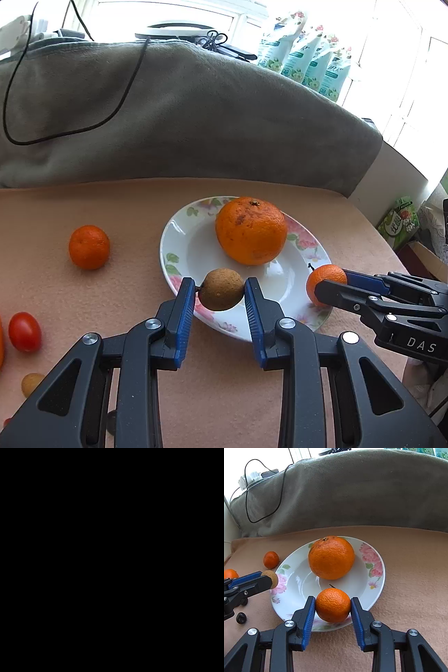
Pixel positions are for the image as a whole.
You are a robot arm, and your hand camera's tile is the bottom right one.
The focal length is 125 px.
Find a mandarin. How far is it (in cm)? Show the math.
Position in the image: (333, 604)
Opposite edges: (316, 597), (349, 613)
Apparent size = √((349 − 316)² + (613 − 597)²) = 37 px
Real size ≈ 3.4 cm
Distance from the camera = focal length × real size / apparent size = 125 × 3.4 / 37 = 11.5 cm
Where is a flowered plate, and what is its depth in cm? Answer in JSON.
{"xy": [377, 580], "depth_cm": 15.3}
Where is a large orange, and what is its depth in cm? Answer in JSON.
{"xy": [331, 557], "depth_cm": 16.5}
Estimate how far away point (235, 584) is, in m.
0.14
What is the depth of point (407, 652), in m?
0.05
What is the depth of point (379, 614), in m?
0.15
